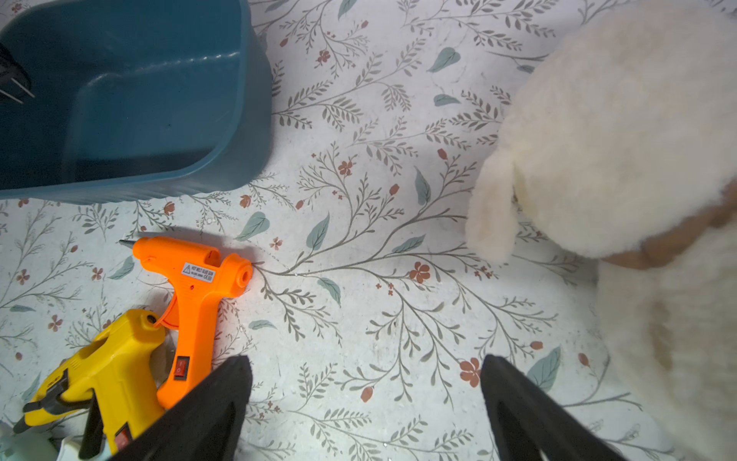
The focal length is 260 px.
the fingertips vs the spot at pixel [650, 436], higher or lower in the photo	higher
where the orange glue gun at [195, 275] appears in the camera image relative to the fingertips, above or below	above
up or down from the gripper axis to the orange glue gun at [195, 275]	down
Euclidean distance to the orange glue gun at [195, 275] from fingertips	17.9 centimetres
